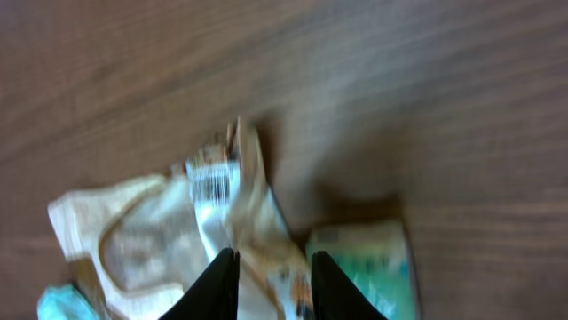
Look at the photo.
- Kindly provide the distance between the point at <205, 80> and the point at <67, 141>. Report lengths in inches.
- 5.1 inches
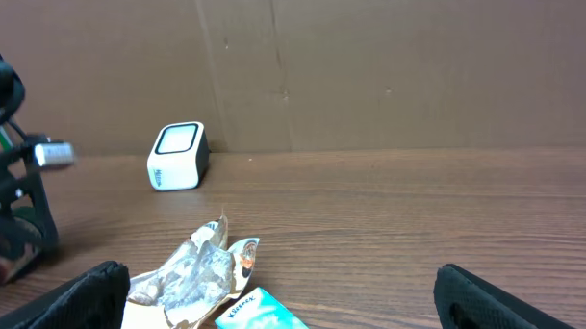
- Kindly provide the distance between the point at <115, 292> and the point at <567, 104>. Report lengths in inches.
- 25.9 inches
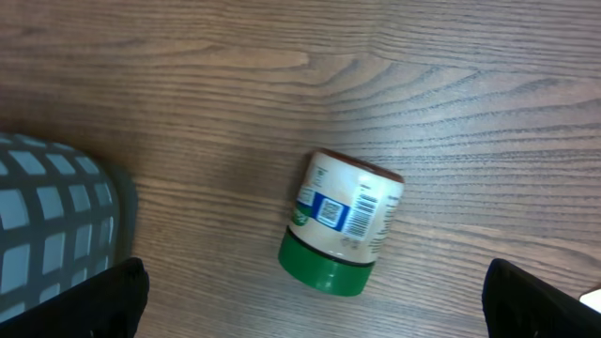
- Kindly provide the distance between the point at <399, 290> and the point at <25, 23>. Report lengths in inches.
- 16.2 inches
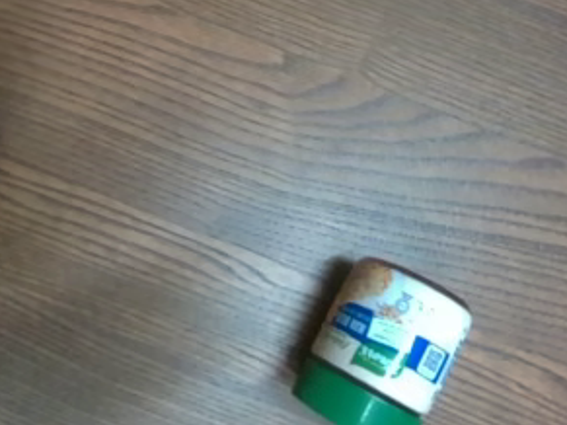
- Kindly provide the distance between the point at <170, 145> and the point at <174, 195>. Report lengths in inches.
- 1.2 inches
